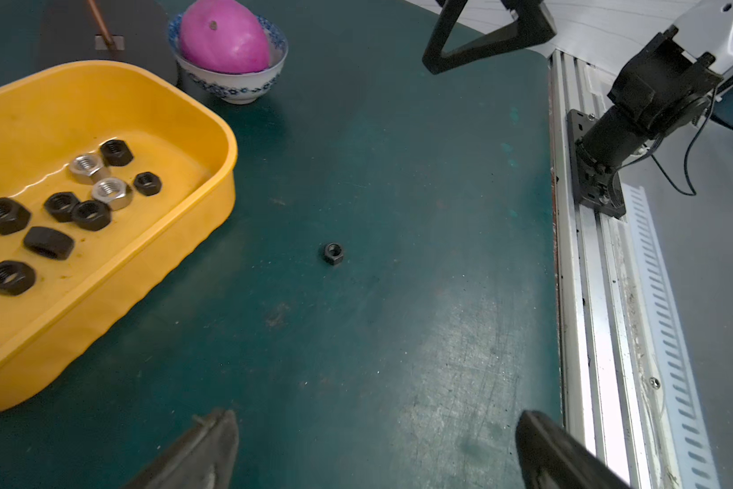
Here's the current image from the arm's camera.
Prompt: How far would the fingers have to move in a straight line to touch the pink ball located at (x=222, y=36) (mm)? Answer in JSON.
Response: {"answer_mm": 330}

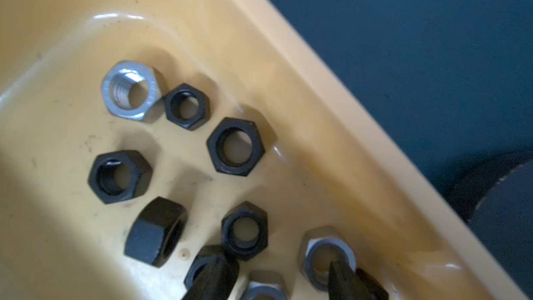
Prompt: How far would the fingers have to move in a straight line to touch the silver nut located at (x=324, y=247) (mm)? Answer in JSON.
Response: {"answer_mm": 26}

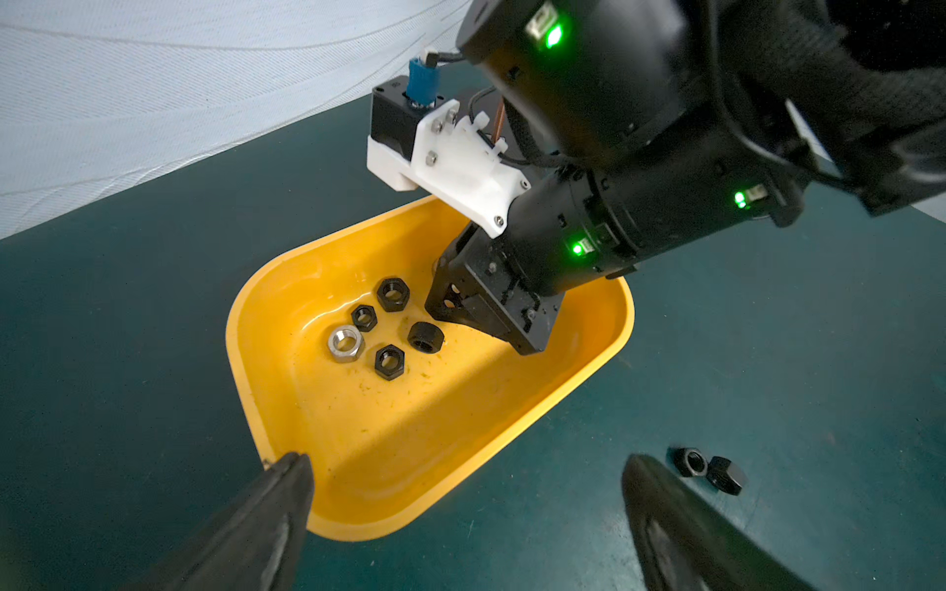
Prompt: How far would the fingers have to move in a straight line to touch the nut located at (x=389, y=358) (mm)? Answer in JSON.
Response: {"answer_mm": 166}

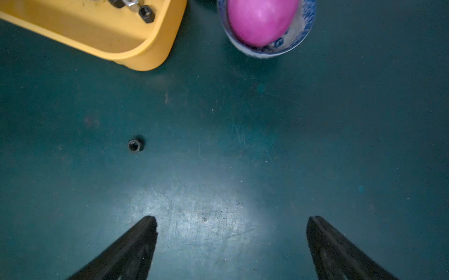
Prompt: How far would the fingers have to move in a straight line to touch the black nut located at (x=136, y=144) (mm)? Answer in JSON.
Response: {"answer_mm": 192}

